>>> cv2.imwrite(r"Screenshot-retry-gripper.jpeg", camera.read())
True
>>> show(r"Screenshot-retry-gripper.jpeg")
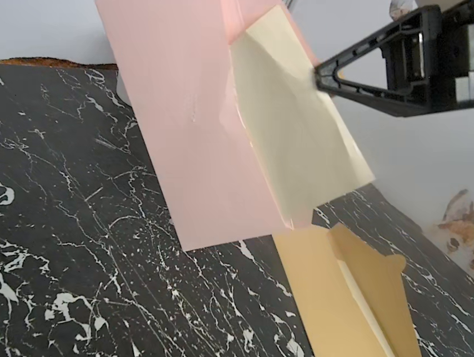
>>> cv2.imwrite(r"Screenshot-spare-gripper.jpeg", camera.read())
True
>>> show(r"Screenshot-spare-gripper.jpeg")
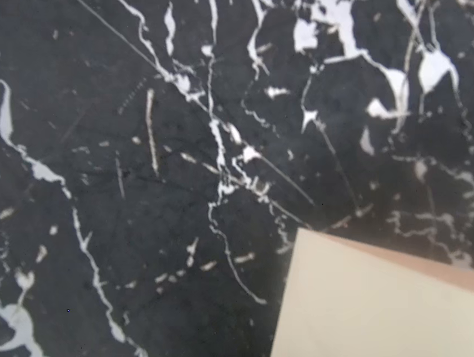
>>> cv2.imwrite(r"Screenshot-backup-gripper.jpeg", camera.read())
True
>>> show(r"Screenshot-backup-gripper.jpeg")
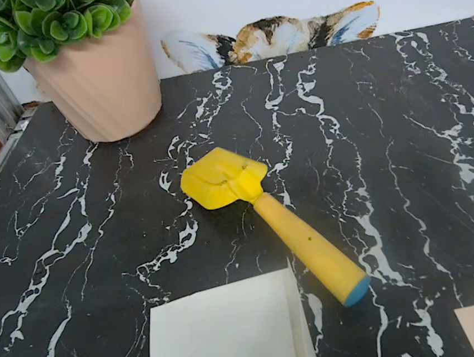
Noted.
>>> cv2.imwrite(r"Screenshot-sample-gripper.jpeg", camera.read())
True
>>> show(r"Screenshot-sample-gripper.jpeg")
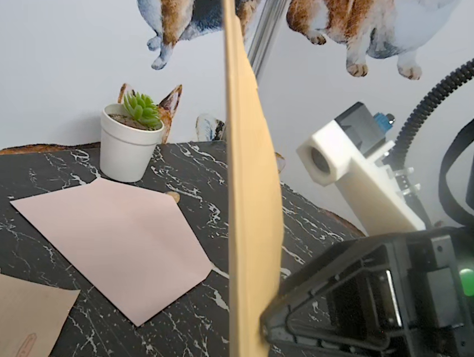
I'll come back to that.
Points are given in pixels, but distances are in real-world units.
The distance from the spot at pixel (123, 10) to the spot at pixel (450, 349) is 578 mm.
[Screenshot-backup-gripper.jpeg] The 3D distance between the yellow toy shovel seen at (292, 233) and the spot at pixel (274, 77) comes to 252 mm.
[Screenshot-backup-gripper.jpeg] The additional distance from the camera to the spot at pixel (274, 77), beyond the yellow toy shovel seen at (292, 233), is 198 mm.
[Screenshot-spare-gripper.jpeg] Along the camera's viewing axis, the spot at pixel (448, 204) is 94 mm out.
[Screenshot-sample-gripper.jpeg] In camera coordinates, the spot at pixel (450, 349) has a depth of 176 mm.
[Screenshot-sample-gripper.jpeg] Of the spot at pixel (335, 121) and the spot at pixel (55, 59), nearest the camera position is the spot at pixel (335, 121).
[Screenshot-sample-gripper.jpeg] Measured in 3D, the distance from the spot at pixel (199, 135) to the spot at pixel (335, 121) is 641 mm.
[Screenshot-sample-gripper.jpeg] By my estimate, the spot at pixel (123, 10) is 575 mm from the camera.
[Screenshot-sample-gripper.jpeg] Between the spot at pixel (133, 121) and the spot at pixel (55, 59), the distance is 132 mm.
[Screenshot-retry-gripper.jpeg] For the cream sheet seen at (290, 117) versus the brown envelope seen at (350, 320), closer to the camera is the cream sheet.
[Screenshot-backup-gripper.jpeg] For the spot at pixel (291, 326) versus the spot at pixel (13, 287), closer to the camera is the spot at pixel (291, 326).
